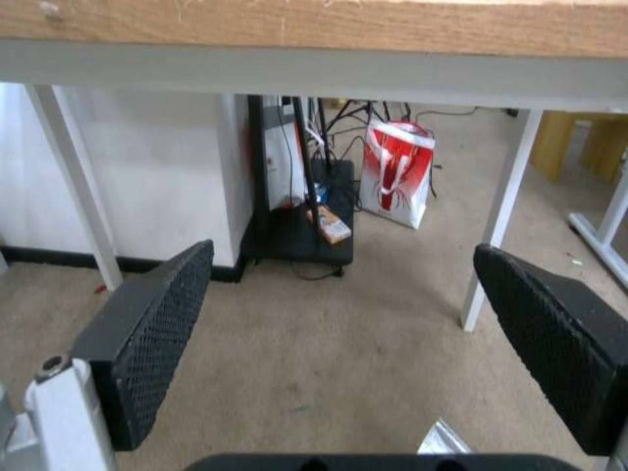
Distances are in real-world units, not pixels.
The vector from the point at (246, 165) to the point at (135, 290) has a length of 114 centimeters.
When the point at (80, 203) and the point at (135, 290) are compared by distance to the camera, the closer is the point at (135, 290).
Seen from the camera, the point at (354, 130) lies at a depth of 216 centimeters.
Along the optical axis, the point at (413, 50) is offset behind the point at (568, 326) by 10 centimeters.
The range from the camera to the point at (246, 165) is 118 centimeters.
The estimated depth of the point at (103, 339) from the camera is 7 centimeters.
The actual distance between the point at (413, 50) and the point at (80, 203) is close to 108 centimeters.
